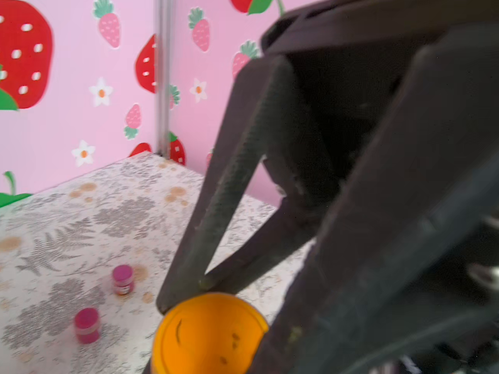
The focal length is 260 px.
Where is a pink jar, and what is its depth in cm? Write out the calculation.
Position in the image: (122, 272)
Edges: (122, 265), (124, 294)
Size in the image = √((124 - 122)² + (294 - 265)²) = 29 px
Real size ≈ 4.3 cm
Depth = focal length × real size / size in the image = 260 × 4.3 / 29 = 38.6 cm
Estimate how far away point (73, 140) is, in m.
0.622
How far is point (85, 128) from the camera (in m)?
0.635
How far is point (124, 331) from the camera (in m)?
0.370
